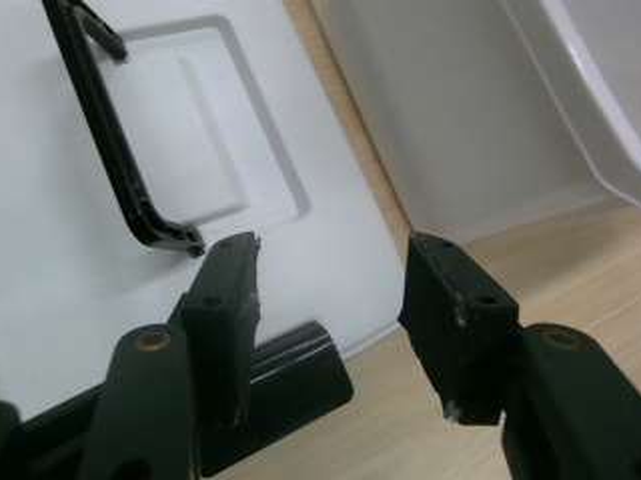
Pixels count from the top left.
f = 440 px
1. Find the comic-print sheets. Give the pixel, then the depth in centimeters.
I can't spot any comic-print sheets.
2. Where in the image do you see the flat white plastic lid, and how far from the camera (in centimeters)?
17,189, 15.9 cm
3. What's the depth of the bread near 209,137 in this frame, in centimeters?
I don't see the bread anywhere in the frame.
